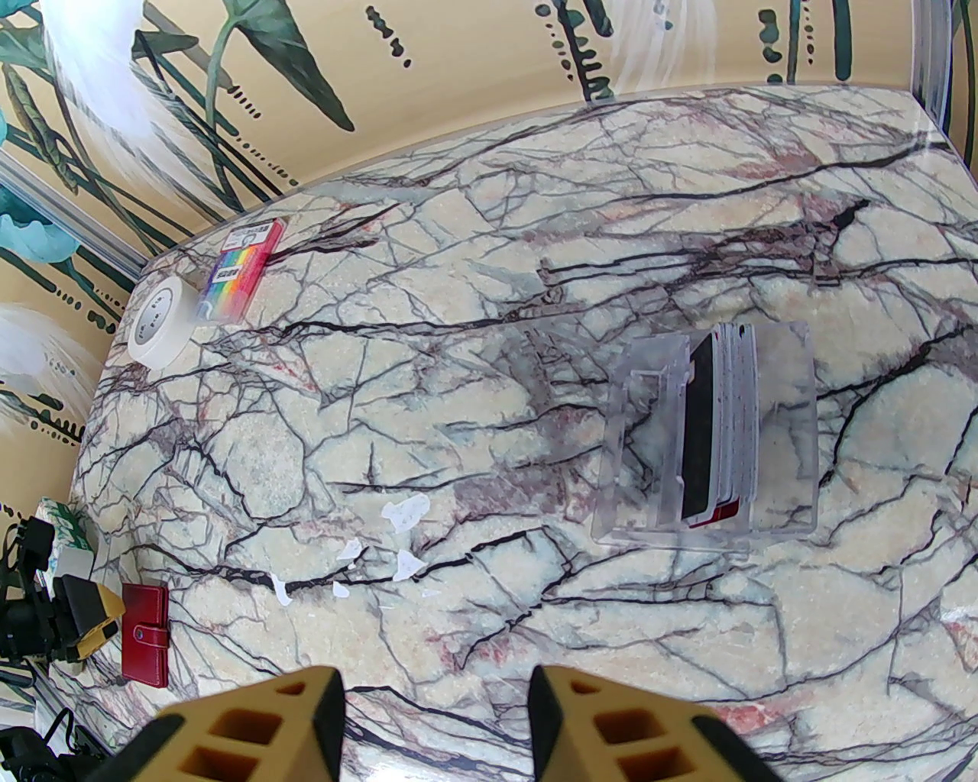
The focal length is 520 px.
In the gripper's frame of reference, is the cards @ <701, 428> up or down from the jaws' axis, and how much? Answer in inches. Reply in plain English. It's 1.0 inches down in the gripper's frame.
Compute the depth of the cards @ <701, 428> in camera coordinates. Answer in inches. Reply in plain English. About 8.3 inches.
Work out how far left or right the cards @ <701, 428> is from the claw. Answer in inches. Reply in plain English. From here, 4.5 inches to the right.
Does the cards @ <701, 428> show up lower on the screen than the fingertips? No.
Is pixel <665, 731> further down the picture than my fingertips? Yes.
